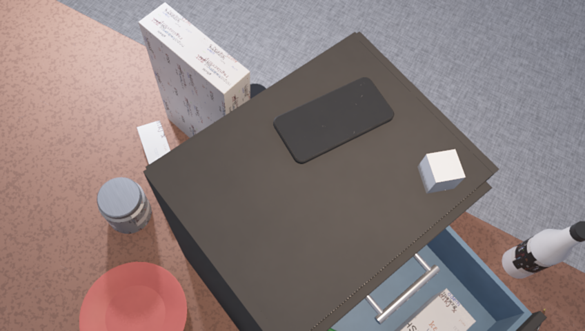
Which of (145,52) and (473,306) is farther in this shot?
(145,52)

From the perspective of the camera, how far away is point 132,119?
1101 millimetres

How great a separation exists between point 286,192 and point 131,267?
47.5cm

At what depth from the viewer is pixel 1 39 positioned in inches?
45.60

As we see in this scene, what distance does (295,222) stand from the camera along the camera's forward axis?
603mm

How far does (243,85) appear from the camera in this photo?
81.6cm

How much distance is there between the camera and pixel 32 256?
97.0cm

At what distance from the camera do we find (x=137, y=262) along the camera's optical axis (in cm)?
96.0

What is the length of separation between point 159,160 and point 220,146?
0.247ft

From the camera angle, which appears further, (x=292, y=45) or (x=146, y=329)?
(x=292, y=45)

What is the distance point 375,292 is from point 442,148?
29.8 centimetres

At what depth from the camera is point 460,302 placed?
843 mm

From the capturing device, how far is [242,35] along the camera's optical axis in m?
2.056

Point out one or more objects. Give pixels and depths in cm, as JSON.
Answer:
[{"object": "box", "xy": [192, 72], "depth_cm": 80.8}, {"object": "phone", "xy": [332, 120], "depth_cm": 65.2}, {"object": "bottle", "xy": [542, 250], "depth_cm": 89.3}, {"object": "jar", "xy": [124, 205], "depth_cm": 92.1}]

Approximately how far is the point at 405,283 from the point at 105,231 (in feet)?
1.873

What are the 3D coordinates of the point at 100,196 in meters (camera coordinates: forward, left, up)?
(0.924, 0.343, -0.055)

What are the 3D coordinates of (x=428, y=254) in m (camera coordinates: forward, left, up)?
(0.872, -0.230, -0.151)

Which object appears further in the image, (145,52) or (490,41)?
(490,41)
